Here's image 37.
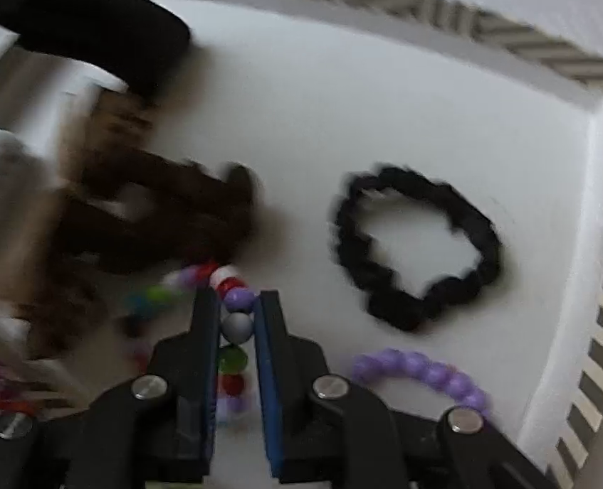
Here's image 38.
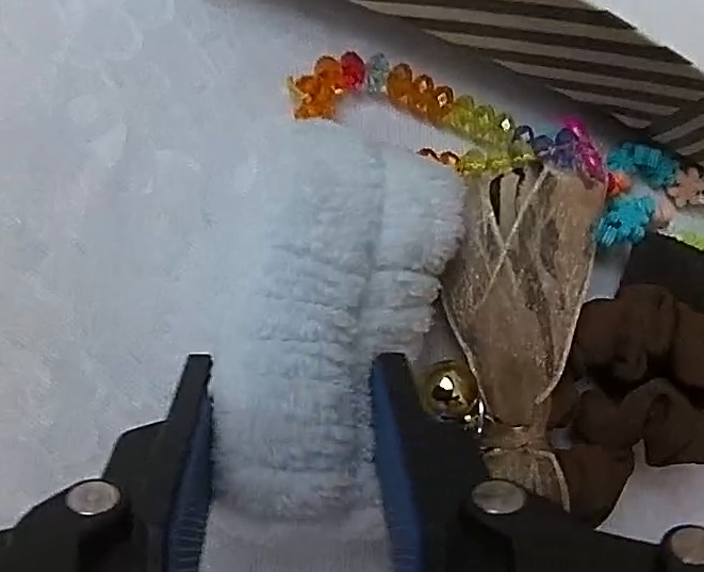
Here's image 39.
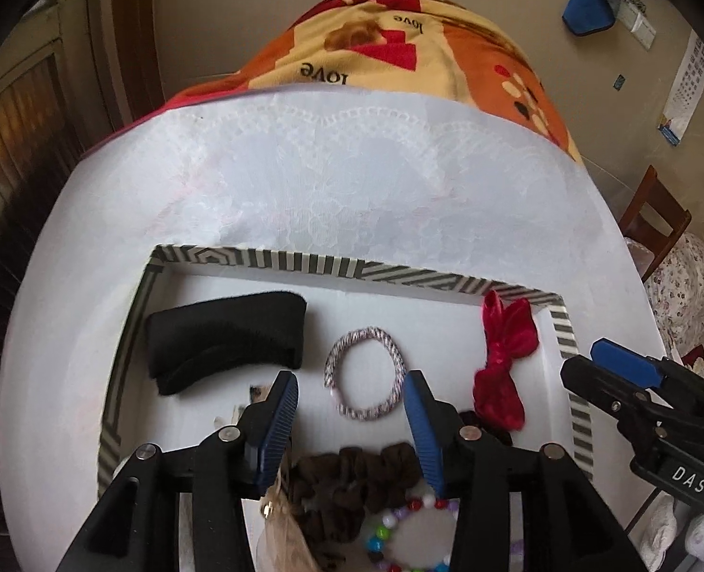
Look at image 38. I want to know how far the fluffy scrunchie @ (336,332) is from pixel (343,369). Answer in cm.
0.7

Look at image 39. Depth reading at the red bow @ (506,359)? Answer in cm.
18.3

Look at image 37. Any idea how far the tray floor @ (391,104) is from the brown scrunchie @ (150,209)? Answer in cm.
11.9

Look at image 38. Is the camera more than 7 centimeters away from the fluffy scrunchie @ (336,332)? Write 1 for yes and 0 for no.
1

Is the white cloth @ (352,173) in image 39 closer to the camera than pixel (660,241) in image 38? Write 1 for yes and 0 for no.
0

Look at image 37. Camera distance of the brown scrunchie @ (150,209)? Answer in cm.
16.7

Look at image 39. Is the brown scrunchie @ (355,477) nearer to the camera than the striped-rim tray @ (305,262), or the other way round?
brown scrunchie

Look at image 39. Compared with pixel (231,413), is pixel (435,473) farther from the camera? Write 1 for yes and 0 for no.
0

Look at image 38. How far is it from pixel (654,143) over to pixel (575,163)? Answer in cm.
5.2

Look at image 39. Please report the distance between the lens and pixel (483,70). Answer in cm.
32.1

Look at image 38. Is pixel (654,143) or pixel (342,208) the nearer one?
pixel (342,208)

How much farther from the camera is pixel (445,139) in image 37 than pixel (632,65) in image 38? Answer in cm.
3.6

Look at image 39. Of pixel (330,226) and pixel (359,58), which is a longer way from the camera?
pixel (359,58)

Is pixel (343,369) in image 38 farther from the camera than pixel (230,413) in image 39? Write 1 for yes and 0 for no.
0

